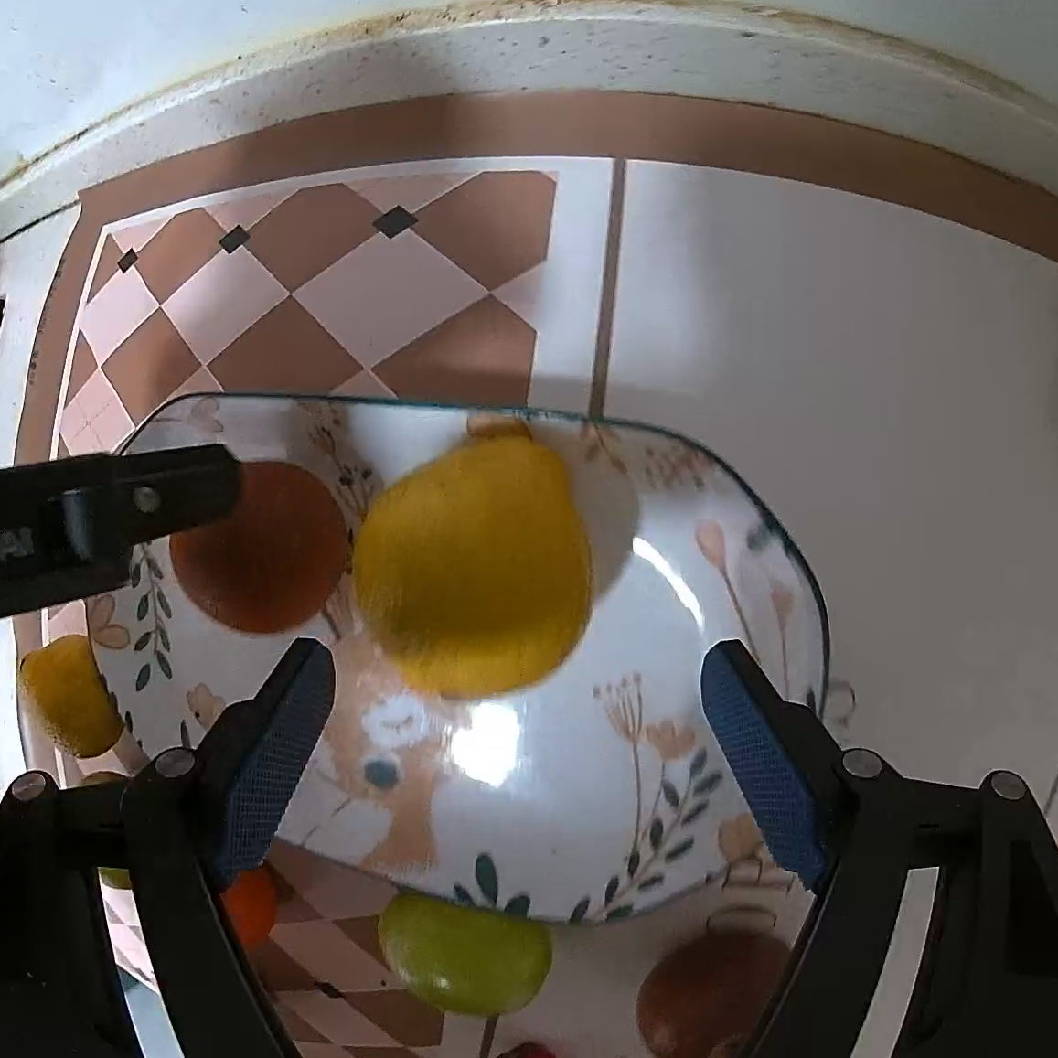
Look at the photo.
So how far away from us is the yellow lemon at (475, 567) in this picture? Use inches. around 4.7in
So how far away from us is the floral white plate at (703, 608) in this picture? Use inches. around 6.3in
So how far away from us is the green fruit at (465, 956) in this picture? Use inches. around 5.5in
